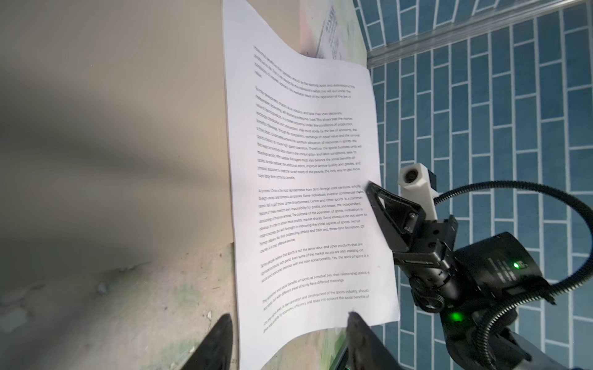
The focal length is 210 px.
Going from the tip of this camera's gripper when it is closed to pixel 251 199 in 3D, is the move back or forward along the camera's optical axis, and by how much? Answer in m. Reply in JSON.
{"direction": "forward", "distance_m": 0.079}

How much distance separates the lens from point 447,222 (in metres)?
0.23

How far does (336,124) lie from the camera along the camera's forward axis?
243 mm

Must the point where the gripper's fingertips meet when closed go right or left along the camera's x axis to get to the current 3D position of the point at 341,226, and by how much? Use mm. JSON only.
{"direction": "right", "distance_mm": 58}

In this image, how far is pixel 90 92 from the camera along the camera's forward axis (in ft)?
0.28

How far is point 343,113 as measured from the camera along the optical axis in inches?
9.69

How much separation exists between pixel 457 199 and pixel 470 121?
19.9 centimetres

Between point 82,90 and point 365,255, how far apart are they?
0.25 m

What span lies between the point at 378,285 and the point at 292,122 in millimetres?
192

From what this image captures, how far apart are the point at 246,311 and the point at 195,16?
0.645ft

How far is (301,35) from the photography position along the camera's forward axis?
25.5 centimetres

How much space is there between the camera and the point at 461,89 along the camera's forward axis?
22.28 inches

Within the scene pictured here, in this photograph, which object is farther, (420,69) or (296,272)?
(420,69)

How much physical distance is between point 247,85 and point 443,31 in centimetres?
71.4

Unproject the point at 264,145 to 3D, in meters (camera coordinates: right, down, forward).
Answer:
(-0.023, -0.046, 0.186)

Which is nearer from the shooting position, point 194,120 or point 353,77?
point 194,120

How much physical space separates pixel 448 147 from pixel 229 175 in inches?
25.87

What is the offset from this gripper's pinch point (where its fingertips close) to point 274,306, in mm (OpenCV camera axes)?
(-13, 43, 102)

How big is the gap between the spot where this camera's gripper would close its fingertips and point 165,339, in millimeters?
74

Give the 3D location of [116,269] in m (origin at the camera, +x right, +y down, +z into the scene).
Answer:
(-0.079, 0.030, 0.095)

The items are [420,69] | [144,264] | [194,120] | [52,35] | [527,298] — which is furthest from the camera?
[420,69]

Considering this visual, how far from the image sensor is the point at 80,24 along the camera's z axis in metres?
0.08

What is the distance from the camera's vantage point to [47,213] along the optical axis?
76 mm

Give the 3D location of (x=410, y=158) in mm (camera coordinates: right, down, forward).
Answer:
(365, -119, 622)

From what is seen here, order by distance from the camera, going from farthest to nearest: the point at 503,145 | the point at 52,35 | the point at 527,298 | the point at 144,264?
1. the point at 503,145
2. the point at 527,298
3. the point at 144,264
4. the point at 52,35

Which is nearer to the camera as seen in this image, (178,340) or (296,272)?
(178,340)

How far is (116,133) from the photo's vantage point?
0.09 meters
